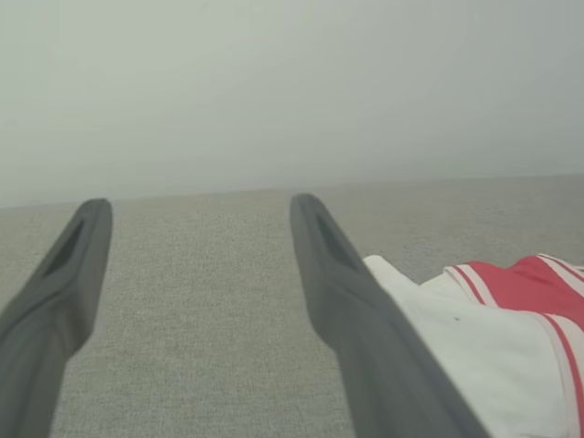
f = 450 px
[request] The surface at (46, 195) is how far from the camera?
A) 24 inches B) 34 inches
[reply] A
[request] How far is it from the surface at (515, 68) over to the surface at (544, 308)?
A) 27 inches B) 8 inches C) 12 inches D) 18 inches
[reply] D
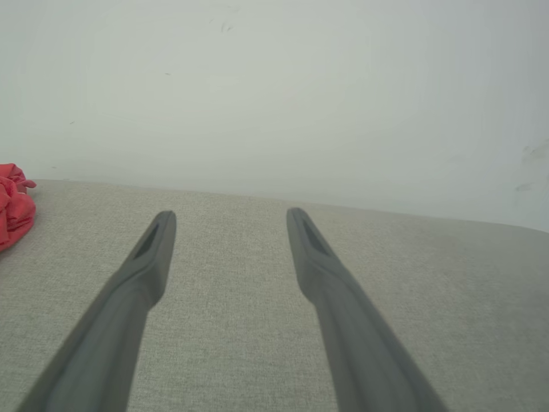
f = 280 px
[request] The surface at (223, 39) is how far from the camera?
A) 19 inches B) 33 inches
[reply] A
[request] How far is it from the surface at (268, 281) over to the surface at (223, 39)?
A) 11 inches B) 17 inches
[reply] B
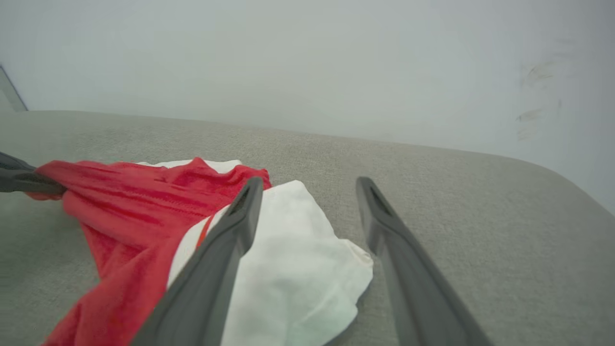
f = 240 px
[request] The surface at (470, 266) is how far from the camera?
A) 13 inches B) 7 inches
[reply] B
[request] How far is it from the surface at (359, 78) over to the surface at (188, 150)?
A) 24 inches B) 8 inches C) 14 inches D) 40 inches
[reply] C
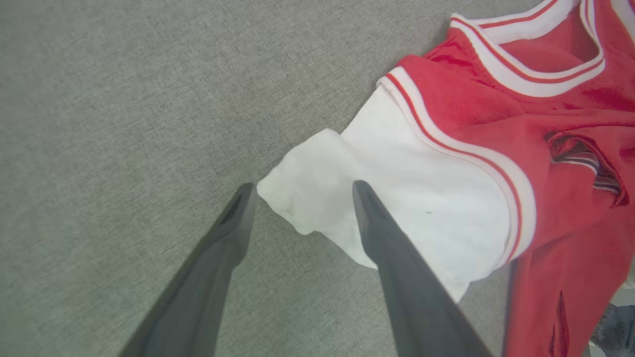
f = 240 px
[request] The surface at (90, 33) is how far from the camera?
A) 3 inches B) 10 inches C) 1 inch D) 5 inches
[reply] D
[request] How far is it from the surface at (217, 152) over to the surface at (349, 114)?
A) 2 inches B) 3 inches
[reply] B
